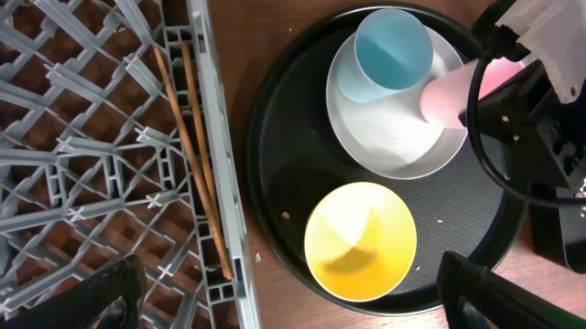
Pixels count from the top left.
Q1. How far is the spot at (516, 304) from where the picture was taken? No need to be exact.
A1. Maybe 0.06 m.

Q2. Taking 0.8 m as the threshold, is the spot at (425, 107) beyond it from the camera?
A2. no

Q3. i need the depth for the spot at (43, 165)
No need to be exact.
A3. It's 0.27 m away.

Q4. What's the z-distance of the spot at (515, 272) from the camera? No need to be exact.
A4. The camera is 0.39 m from the spot at (515, 272).

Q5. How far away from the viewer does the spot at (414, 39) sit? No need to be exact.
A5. Approximately 0.28 m.

